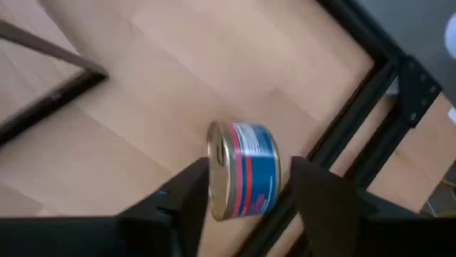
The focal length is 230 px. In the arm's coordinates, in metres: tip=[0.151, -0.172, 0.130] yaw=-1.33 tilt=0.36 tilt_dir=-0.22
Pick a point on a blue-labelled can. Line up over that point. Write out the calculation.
Blue-labelled can: at (243, 178)
Going straight down, the gripper lands at: (229, 149)
Offset right in the image ~ 0.010 m
Offset up in the image ~ -0.021 m
Image right, in the arm's axes = (cos(yaw), sin(yaw)) = (cos(-1.33), sin(-1.33)) = (0.238, -0.971)
Image up, in the arm's axes = (-sin(yaw), cos(yaw)) = (0.971, 0.238)
Move = offset right * image right + offset up * image up = 0.010 * (0.238, -0.971) + (-0.021) * (0.971, 0.238) = (-0.018, -0.015) m
Goal = tip + move = (0.151, -0.172) + (-0.018, -0.015) = (0.133, -0.187) m
Length of the move = sqrt((-0.018)**2 + (-0.015)**2) = 0.023 m
Lined up before moving (within 0.02 m)? 0.023 >= 0.02, so no
